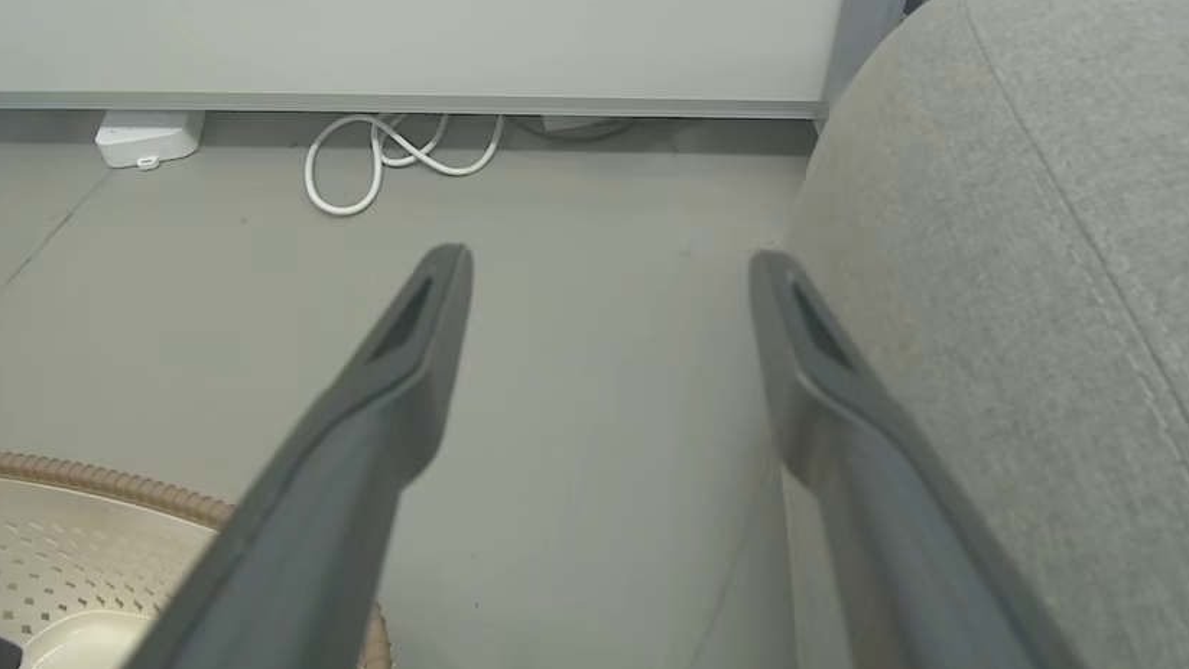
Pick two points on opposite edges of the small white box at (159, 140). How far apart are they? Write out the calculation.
Physical size ≈ 10.0 cm
Endpoints: (96, 140), (200, 140)
Size in the image = 200 - 96 = 104 px
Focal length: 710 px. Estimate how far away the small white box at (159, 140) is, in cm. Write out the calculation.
Depth = focal length × physical size / size in the image = 710 × 10.0 / 104 = 68.3 cm
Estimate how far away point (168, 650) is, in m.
0.054
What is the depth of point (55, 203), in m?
0.683
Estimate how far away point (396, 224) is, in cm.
65.9
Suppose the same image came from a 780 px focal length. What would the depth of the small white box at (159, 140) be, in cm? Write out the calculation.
Depth = focal length × physical size / size in the image = 780 × 10.0 / 104 = 75.0 cm
